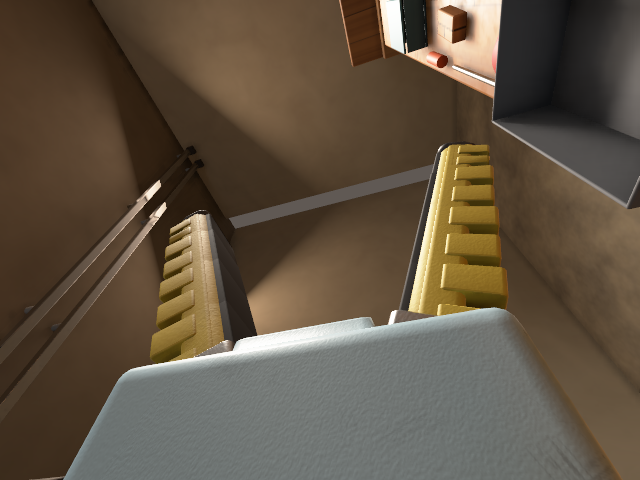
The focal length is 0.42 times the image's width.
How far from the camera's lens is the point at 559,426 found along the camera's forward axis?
34 millimetres

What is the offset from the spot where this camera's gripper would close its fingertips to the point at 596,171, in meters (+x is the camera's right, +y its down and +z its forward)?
(0.201, -0.032, 0.067)

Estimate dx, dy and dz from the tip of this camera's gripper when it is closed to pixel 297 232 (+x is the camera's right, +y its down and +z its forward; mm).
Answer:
(-234, -60, 2788)

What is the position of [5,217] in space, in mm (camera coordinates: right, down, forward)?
(-1410, -101, 1269)

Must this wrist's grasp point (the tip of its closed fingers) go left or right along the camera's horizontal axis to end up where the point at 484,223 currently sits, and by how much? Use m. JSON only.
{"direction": "right", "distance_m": 0.044}

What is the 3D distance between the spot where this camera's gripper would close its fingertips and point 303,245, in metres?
2.597

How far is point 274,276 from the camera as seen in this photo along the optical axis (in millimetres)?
2511

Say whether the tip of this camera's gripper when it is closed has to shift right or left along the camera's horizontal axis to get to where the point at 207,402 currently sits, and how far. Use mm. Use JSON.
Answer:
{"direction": "left", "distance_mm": 21}

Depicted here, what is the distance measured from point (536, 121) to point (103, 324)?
2027mm

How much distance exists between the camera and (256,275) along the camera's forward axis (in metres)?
2.594

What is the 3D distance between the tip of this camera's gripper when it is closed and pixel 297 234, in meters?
2.771

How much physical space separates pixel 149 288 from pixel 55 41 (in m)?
1.600

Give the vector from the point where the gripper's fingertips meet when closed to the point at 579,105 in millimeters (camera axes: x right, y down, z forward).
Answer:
(243, -109, 127)

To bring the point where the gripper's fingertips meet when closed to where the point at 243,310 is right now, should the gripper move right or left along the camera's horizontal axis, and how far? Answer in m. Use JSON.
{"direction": "left", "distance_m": 0.029}

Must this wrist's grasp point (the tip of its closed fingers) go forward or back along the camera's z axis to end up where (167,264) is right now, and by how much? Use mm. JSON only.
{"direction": "back", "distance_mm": 32}

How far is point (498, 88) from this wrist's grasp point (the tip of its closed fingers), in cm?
27.7

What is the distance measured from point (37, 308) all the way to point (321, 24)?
2.432m

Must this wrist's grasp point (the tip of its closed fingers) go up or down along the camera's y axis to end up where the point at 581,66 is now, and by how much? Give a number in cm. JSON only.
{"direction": "up", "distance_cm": 13.8}

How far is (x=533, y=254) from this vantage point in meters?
1.810

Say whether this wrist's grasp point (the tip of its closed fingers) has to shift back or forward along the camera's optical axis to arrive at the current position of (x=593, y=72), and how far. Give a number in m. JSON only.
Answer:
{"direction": "forward", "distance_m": 0.104}
